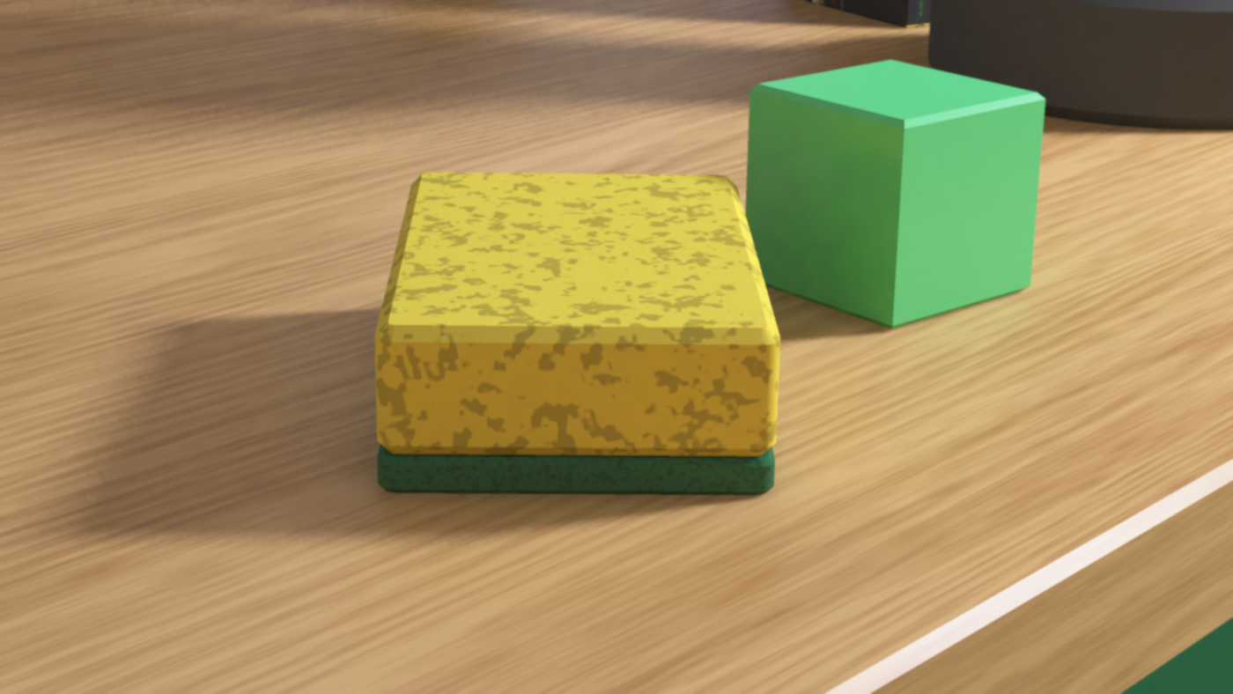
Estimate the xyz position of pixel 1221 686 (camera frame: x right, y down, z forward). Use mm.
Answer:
(587, 329, 2171)

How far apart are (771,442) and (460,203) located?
0.283ft

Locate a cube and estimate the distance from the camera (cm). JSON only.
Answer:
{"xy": [893, 189], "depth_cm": 40.7}

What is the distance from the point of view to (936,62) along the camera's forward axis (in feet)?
2.014

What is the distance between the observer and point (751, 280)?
0.355m

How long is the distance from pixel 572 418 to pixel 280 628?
60mm

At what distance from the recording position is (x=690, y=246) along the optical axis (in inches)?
14.65

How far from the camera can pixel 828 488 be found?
0.343 m

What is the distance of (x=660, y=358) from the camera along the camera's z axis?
1.087 feet

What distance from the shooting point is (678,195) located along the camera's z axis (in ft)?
1.318

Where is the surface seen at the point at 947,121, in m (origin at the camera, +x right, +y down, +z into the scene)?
(0.060, -0.041, 0.409)

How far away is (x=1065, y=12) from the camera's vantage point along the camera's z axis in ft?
1.863

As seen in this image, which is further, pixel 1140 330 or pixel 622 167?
pixel 622 167

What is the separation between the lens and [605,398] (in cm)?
33.3

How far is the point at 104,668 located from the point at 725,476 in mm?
100

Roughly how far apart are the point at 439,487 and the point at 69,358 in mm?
92

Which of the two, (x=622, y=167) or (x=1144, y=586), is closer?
(x=1144, y=586)
